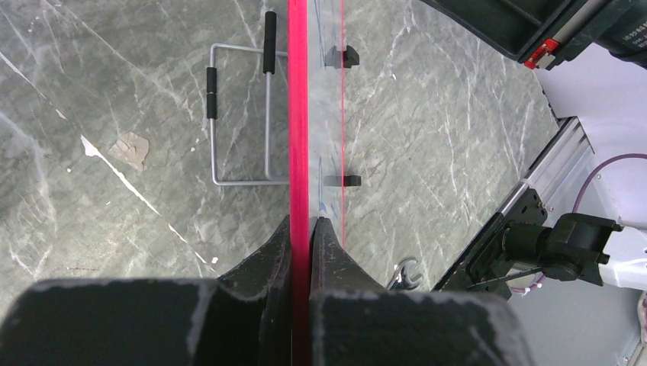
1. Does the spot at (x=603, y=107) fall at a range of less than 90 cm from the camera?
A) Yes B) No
A
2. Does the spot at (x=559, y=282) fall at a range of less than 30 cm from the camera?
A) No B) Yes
A
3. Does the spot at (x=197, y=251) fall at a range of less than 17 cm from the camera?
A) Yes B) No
B
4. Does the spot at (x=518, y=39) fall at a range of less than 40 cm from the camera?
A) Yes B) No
A
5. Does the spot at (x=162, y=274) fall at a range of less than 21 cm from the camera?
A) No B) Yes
A
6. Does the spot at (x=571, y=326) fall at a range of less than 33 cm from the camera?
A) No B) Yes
A
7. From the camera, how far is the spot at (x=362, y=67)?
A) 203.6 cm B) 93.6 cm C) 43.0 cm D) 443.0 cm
C
